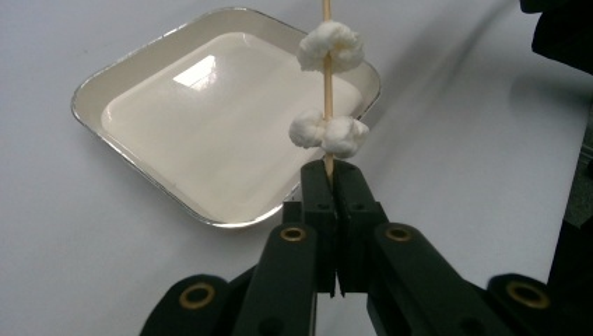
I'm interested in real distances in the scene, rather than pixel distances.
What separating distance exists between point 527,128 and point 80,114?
0.925ft

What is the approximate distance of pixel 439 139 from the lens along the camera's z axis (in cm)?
19.5

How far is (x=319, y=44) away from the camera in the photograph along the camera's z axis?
0.336 ft

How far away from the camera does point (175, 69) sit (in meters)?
0.22

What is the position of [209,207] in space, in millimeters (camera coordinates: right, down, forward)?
(-46, 21, 158)

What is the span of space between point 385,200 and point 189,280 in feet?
0.42

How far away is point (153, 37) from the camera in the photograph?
24.5cm

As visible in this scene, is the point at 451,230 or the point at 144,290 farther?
the point at 451,230

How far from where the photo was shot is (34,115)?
0.19m

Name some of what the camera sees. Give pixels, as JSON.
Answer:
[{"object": "thin wooden skewer", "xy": [327, 86]}]

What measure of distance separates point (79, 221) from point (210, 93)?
0.11 m

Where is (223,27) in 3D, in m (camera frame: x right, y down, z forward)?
(-0.059, -0.113, 0.243)

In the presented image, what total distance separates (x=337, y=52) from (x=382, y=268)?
7.5cm

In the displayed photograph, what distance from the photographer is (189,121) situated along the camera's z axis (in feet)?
0.63

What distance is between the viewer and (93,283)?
0.14m

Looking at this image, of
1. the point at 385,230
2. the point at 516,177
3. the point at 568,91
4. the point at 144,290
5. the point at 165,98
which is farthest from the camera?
the point at 568,91

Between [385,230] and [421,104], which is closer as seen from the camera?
[385,230]

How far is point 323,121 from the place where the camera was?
0.11 metres
